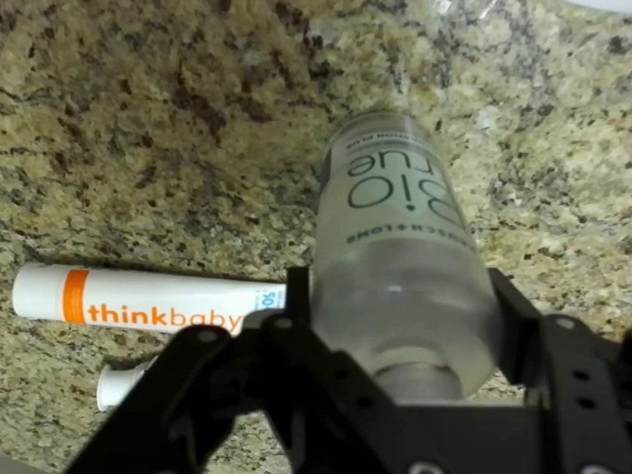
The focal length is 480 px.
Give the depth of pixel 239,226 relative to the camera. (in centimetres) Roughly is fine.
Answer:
I'd say 27 cm.
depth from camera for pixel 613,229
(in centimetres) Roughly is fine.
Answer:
26 cm, roughly.
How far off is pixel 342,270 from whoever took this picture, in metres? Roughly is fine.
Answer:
Roughly 0.14 m.
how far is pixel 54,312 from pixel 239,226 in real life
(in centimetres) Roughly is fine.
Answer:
approx 12 cm
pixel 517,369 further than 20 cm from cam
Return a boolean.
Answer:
False
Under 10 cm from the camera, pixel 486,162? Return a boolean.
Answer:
False
